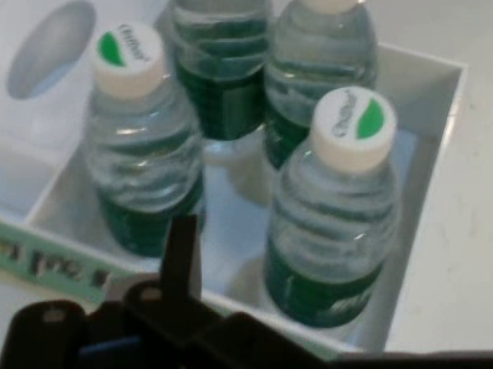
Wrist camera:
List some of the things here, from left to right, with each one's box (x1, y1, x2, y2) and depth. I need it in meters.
- clear plastic water bottle: [83, 22, 204, 256], 0.342 m
- clear plastic water bottle: [264, 87, 400, 328], 0.321 m

